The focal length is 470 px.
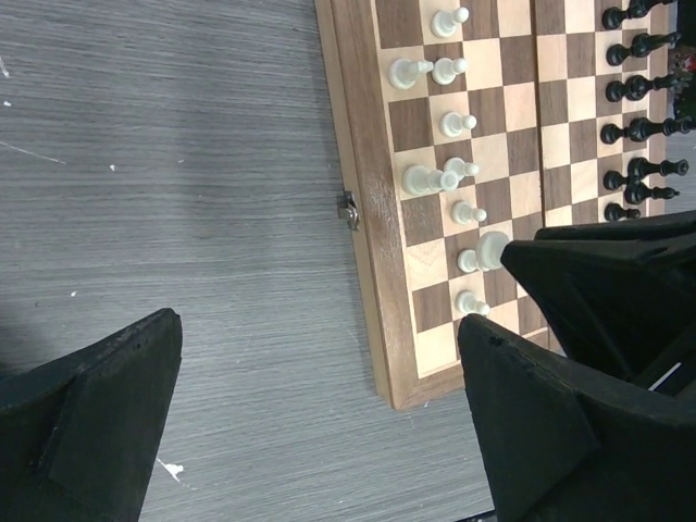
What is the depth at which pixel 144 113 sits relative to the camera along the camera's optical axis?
255 millimetres

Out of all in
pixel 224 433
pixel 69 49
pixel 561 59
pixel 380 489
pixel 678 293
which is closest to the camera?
pixel 678 293

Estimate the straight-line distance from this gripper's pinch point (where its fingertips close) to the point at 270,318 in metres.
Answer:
0.16

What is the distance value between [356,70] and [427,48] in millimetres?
52

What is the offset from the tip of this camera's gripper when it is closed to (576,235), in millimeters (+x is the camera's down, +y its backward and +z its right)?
(-29, -53, 106)

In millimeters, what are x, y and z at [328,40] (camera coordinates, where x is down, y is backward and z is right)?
(-132, -281, -12)

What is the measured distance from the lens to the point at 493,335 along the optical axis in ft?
0.40

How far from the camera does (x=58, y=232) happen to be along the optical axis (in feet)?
0.80

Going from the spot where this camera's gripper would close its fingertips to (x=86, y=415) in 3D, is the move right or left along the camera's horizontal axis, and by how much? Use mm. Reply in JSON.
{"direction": "left", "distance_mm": 41}

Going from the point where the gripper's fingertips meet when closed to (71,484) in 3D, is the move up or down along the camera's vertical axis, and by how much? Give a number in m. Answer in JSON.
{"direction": "down", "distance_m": 0.022}

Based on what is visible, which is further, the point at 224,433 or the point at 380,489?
the point at 380,489

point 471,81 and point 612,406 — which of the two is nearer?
point 612,406

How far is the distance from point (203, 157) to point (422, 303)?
170 mm

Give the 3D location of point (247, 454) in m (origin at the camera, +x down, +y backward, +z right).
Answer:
(0.130, -0.312, -0.068)

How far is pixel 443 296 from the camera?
0.33 meters

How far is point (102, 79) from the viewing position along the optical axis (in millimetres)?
243

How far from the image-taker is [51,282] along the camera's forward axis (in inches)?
9.73

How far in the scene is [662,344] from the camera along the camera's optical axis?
0.519 ft

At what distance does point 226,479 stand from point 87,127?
0.23 m

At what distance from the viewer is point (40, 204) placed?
24.0 cm

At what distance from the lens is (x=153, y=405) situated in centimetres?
12.3

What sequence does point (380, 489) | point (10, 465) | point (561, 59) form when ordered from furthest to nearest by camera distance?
point (380, 489)
point (561, 59)
point (10, 465)

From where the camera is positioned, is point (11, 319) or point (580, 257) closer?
point (580, 257)

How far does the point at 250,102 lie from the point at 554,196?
23.2cm

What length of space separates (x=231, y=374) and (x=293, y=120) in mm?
166

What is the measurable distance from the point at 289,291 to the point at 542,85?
9.02 inches

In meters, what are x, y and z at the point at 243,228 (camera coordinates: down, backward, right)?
(-0.020, -0.288, -0.065)
